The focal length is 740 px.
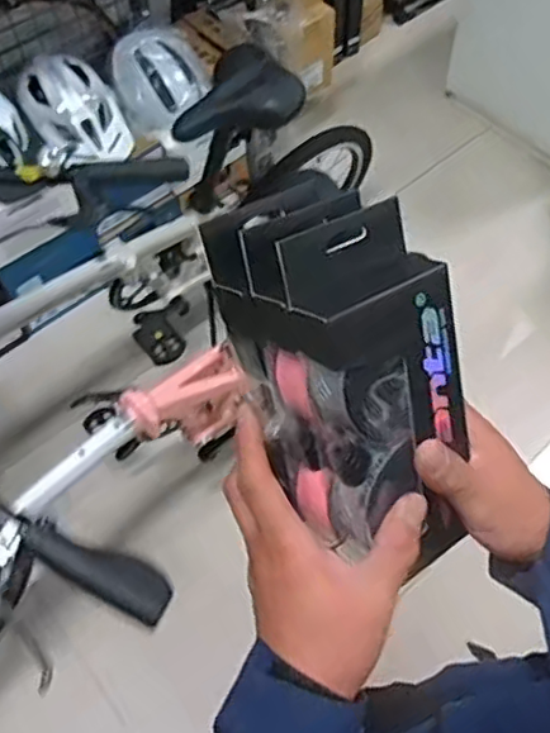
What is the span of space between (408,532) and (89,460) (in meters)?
0.752

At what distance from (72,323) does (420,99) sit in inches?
50.96

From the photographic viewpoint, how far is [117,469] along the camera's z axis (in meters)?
1.506

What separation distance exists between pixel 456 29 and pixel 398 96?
281mm

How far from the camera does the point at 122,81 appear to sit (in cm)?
165.8

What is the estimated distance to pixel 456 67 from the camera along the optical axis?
84.51 inches

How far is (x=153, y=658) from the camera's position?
159.1 centimetres

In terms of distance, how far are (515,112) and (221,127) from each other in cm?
127.1

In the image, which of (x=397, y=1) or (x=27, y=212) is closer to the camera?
(x=27, y=212)

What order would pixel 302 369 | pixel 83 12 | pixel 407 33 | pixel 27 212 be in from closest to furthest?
pixel 302 369, pixel 27 212, pixel 83 12, pixel 407 33

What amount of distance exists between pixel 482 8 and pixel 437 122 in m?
0.402

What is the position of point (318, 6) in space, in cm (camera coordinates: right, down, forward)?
(10.8, -89.0, 173.1)

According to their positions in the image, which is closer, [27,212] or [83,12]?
[27,212]

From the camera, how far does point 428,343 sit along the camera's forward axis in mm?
436

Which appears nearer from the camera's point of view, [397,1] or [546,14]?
[546,14]

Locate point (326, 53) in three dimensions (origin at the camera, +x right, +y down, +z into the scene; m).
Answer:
(0.136, -0.834, 1.878)

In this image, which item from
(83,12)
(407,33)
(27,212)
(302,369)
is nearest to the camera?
(302,369)

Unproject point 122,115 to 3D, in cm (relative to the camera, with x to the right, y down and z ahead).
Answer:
(-35.2, -57.7, 164.7)

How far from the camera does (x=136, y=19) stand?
180.2 cm

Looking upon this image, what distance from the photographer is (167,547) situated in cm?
160.0

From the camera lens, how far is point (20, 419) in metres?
1.741

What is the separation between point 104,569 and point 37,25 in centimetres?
145.9

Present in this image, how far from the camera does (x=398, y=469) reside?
45.2cm
